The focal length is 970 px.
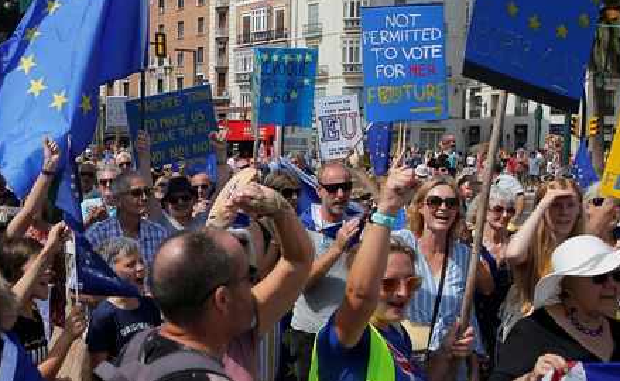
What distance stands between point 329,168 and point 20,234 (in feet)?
5.91

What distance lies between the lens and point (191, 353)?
7.45 feet

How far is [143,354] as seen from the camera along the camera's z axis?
2404 millimetres

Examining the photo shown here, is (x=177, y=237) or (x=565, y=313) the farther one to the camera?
(x=565, y=313)

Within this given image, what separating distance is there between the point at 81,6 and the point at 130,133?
2236 millimetres

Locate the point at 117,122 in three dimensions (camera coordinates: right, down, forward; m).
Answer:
(-4.10, -1.46, 20.61)

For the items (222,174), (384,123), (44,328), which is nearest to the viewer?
(44,328)

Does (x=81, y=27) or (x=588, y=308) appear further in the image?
(x=81, y=27)

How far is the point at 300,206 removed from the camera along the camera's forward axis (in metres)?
6.80

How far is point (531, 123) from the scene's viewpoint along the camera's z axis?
233 ft

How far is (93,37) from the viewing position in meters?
6.06

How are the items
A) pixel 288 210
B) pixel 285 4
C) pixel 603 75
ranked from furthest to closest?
pixel 285 4, pixel 603 75, pixel 288 210

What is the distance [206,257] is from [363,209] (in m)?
4.58

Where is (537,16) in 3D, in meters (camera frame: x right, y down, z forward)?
(0.97, -0.74, 4.18)

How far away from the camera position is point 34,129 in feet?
18.8

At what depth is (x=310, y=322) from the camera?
189 inches

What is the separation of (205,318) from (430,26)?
688 centimetres

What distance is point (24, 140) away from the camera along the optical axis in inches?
227

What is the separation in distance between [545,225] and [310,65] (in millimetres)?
6363

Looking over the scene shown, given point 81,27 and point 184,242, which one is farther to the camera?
point 81,27

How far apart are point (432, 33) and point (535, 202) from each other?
3.62 metres

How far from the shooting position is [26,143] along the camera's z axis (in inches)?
226

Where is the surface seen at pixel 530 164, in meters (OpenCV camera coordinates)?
(7.70, -0.91, 34.25)
